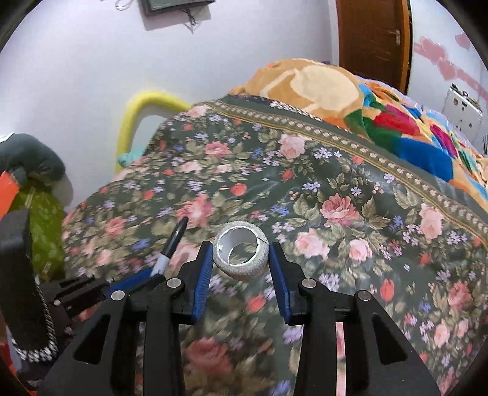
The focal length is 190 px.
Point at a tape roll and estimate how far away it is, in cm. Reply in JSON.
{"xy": [236, 233], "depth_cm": 12.4}
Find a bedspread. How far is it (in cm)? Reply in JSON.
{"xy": [370, 109], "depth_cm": 38.1}
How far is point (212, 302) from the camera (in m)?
0.206
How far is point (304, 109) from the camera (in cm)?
35.4
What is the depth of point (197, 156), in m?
0.388
